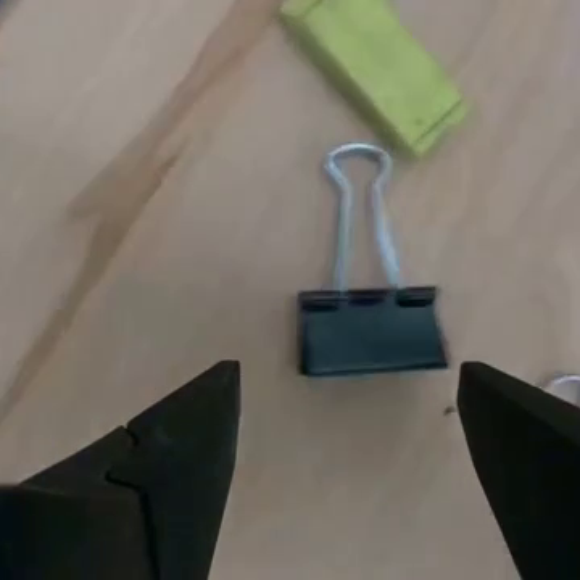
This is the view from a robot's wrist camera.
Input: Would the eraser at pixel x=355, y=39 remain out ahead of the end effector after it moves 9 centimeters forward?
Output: no
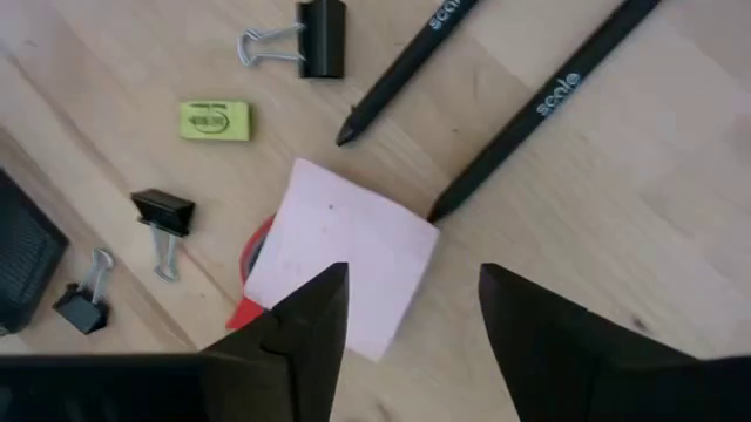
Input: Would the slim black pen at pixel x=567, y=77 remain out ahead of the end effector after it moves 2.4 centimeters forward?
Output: yes
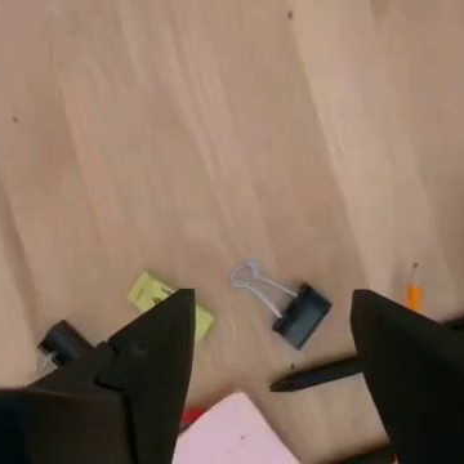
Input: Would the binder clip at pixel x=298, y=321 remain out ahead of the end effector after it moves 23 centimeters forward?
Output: no
